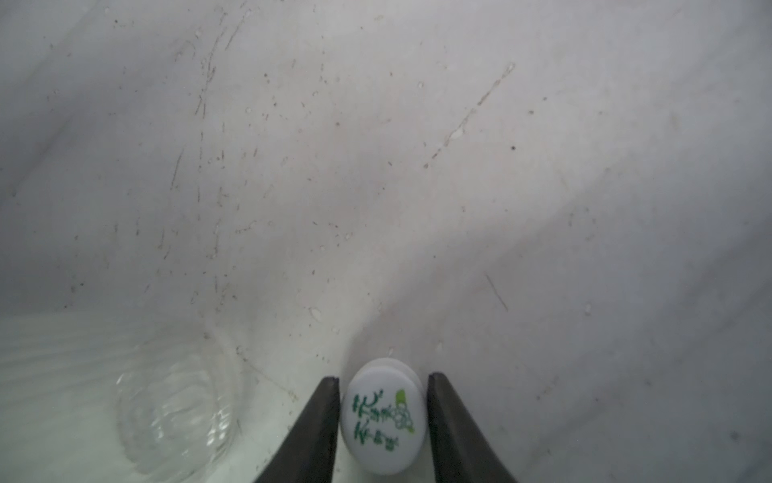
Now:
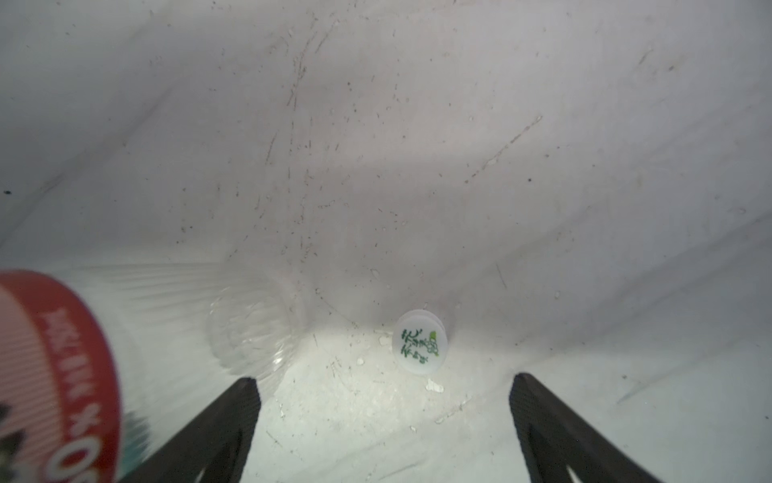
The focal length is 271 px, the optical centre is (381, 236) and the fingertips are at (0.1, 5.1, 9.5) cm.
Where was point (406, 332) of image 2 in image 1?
[359, 400]
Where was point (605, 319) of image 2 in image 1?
[675, 339]
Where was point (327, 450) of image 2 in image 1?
out of view
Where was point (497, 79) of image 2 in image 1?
[447, 32]
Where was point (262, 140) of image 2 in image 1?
[167, 161]
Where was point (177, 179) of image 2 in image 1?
[70, 226]
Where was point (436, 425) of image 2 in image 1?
out of view
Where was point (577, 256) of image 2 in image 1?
[606, 244]
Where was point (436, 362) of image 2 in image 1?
[412, 444]
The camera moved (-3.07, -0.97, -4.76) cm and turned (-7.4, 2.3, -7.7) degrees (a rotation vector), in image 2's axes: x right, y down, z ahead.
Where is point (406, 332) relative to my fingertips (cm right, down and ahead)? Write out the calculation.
In image 1: (359, 400)
Lens distortion: small
Without the rotation = (359, 400) rotated by (7.4, -2.3, 7.7) degrees = (332, 351)
Shift in x = 332 - 406 = -74 px
Pixels from centre = 332 - 381 = -49 px
Depth = (focal length × move right - pixels from centre × move ahead) / shift = (271 × (-3.07) - (-49) × (-4.76)) / (-74) = (-831.97 - 233.24) / (-74) = -1065.21 / (-74) = 14.4 cm
Right of the camera ≈ 1.3 cm
Down from the camera ≈ 4.8 cm
From the fingertips = (right, down, depth) - fingertips = (1.3, 4.8, 14.4) - (0.1, 5.1, 9.5) = (1.2, -0.3, 4.9) cm
If I closed now, would that point be between the fingertips? no
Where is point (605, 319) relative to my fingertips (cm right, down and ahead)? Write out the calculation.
In image 1: (675, 339)
Lens distortion: small
Without the rotation = (675, 339) rotated by (7.4, -2.3, 7.7) degrees = (627, 331)
Shift in x = 627 - 605 = 22 px
Pixels from centre = 627 - 381 = 246 px
Depth = (focal length × move right - pixels from centre × move ahead) / shift = (271 × (-3.07) - 246 × (-4.76)) / 22 = (-831.97 - (-1170.96)) / 22 = 338.99 / 22 = 15.4 cm
Right of the camera ≈ 12.8 cm
Down from the camera ≈ 4.4 cm
From the fingertips = (right, down, depth) - fingertips = (12.8, 4.4, 15.4) - (0.1, 5.1, 9.5) = (12.7, -0.7, 5.9) cm
If I closed now, would that point be between the fingertips? no
